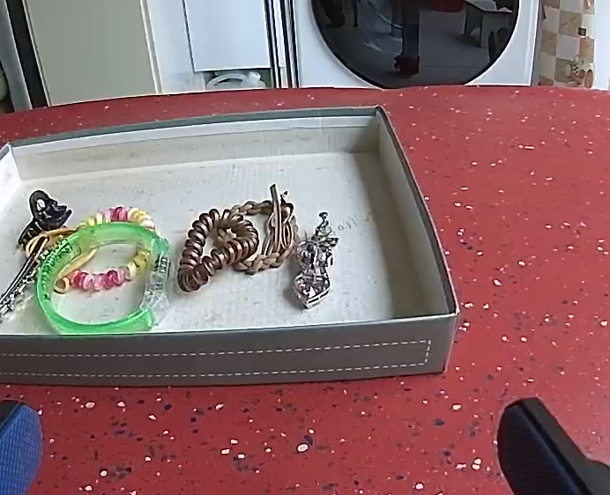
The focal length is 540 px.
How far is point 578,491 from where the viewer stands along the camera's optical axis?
0.231ft

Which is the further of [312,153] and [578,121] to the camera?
[578,121]

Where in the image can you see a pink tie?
(105, 275)

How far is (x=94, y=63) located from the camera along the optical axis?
984 mm

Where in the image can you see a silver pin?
[14,297]

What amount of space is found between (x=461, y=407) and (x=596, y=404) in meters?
0.064

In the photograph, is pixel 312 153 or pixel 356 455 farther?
pixel 312 153

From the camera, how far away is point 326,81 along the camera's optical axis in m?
1.276

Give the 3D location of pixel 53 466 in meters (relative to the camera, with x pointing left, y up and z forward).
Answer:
(0.104, -0.092, 0.196)

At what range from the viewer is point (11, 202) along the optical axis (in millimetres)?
363

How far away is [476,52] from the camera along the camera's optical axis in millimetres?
1212

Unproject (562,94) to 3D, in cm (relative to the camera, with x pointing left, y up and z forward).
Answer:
(-25.5, 14.9, 47.5)

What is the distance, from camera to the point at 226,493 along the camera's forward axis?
18.9 centimetres

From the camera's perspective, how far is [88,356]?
0.706 ft

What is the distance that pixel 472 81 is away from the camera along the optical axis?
125.4 centimetres

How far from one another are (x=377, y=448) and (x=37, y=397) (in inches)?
6.14

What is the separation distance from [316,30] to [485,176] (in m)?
0.964

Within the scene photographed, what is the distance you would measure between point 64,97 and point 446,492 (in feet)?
3.586

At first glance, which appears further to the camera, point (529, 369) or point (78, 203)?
point (78, 203)
